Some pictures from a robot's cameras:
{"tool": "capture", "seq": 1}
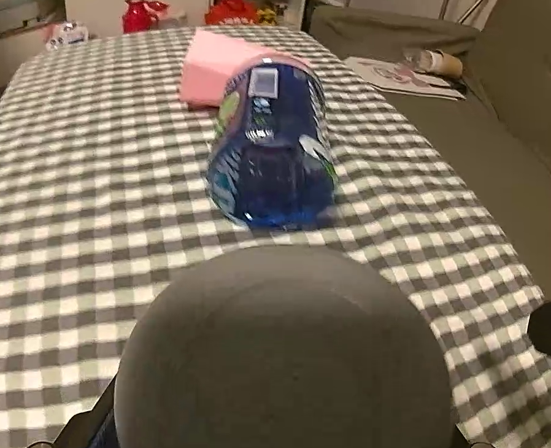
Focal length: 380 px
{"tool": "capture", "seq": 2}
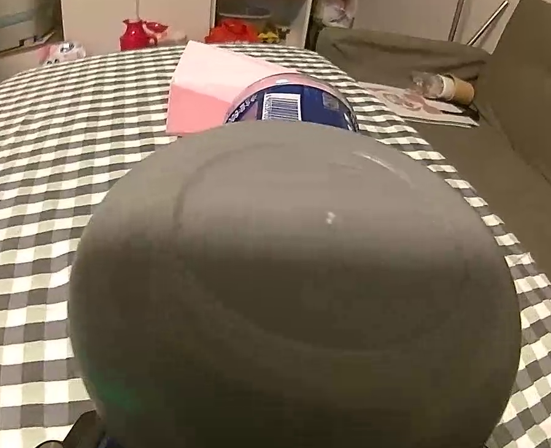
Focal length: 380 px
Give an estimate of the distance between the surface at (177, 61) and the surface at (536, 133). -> Approximately 90.6 cm.
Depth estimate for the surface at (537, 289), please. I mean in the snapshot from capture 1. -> 21.6 cm or so.
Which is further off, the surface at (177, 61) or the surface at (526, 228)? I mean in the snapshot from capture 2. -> That's the surface at (526, 228).
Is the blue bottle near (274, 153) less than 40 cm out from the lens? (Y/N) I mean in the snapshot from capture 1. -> Y
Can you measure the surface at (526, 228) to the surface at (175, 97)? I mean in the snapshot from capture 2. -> Somewhere around 67.9 cm.
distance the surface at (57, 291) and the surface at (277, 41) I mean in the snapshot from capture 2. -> It comes to 195.7 cm.
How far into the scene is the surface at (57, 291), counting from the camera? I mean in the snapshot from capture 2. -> I'd estimate 14.7 cm.
